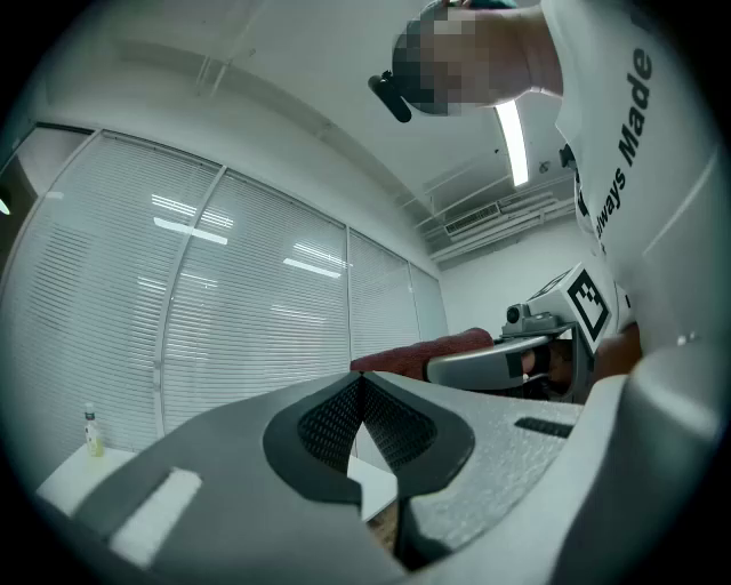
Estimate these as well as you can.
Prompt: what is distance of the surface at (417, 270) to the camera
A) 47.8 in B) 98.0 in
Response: B

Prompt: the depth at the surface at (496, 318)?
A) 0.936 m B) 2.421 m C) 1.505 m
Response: B

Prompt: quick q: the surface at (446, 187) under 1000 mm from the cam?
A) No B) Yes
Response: A

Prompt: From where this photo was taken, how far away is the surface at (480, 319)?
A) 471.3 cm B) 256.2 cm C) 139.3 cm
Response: B

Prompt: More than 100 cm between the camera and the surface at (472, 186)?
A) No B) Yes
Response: B

